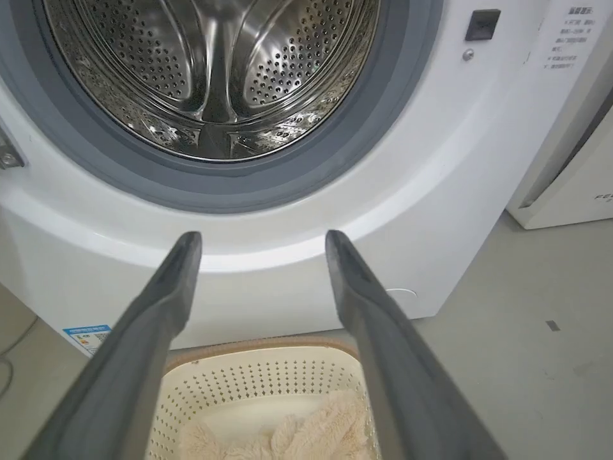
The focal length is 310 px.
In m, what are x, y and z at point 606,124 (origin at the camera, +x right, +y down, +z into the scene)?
(0.502, -0.178, 0.552)

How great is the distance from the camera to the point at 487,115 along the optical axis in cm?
29.9

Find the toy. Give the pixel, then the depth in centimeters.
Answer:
[304,431], 34.7 centimeters

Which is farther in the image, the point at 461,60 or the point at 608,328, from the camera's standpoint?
the point at 608,328

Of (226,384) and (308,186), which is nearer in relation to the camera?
(308,186)

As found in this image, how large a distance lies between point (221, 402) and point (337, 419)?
0.205m

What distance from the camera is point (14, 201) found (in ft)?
0.864

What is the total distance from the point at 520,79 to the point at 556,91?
0.144 feet

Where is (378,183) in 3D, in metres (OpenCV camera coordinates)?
(0.076, -0.051, 0.351)

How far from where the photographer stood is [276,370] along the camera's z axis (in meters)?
0.443

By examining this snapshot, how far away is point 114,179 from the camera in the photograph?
283 millimetres

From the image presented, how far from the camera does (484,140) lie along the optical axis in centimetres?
31.0

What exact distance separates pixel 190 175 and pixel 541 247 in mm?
756

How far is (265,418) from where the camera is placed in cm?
47.5

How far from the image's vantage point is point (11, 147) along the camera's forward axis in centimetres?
23.5

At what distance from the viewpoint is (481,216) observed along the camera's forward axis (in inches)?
15.48

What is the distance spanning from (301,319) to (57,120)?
40.8 centimetres

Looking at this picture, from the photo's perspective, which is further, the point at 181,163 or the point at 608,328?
the point at 608,328
